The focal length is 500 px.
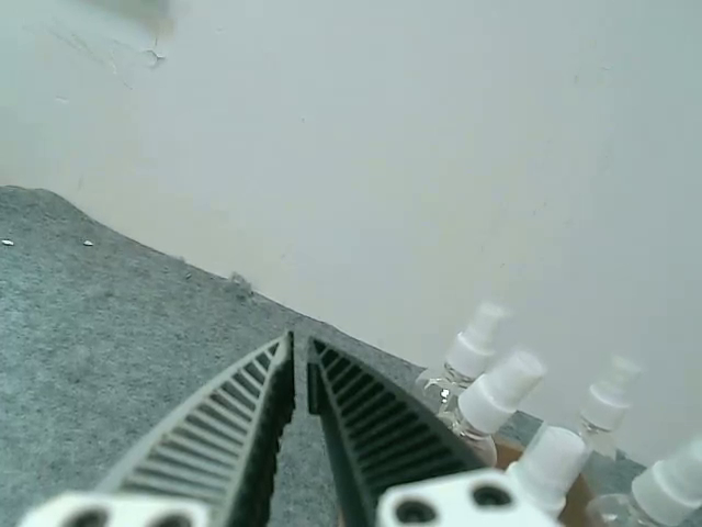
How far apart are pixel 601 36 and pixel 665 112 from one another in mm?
78

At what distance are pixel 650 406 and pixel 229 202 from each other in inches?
17.85

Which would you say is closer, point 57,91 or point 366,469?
point 366,469

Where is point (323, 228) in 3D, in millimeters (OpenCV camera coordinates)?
(-19, -32, 486)

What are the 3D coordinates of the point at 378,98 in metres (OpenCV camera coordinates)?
(0.032, -0.141, 0.431)

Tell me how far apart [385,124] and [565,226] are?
0.594 ft

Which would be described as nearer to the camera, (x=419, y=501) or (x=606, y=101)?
(x=419, y=501)

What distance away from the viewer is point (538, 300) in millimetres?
465

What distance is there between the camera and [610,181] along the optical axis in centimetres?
41.6

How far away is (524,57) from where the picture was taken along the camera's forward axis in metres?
0.396

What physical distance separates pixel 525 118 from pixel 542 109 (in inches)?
0.54

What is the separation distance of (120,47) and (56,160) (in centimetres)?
13.1

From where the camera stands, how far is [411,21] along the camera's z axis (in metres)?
0.404

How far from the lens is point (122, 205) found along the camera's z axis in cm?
50.7

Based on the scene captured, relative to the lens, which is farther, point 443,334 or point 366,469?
point 443,334

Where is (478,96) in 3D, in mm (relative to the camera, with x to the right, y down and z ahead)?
(113, -137, 414)

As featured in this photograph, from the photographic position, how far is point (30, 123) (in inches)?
19.37

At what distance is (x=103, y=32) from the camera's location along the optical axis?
1.532ft

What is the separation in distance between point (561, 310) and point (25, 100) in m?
0.550

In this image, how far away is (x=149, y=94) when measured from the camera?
47.6 centimetres

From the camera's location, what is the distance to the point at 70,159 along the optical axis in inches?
19.69
